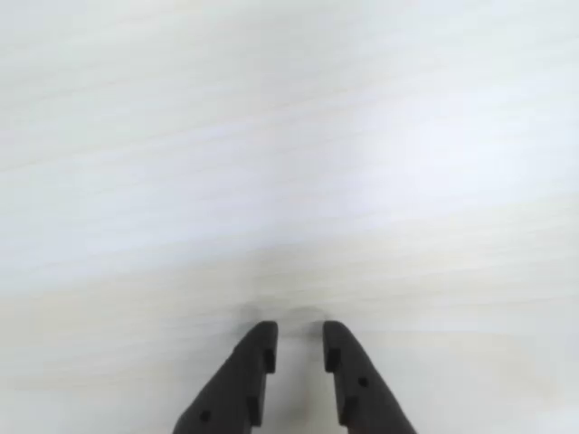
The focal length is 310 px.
1. How long would a straight line from the surface at (94, 106) to the surface at (83, 84) be (cm)? No need to be exact.
1 cm
2. So how far away from us is the surface at (92, 400) in this picture?
A) 27 cm
B) 14 cm
C) 54 cm
D) 105 cm
B
3. Is the surface at (94, 106) more than 10 cm from where the picture was taken?
A) Yes
B) No
A
4. Does the surface at (83, 84) fall at a range of less than 10 cm from the camera?
A) No
B) Yes
A
5. Checking: how far is the surface at (413, 334) from my camera right now?
A) 24 cm
B) 6 cm
C) 12 cm
C
6. In this photo, does the surface at (249, 204) lie less than 6 cm from the point the shot was taken from?
A) No
B) Yes
A
7. Range to the surface at (83, 163)?
A) 14 cm
B) 7 cm
C) 27 cm
D) 4 cm
A
8. the camera and the surface at (193, 169) more than 5 cm apart?
A) Yes
B) No
A
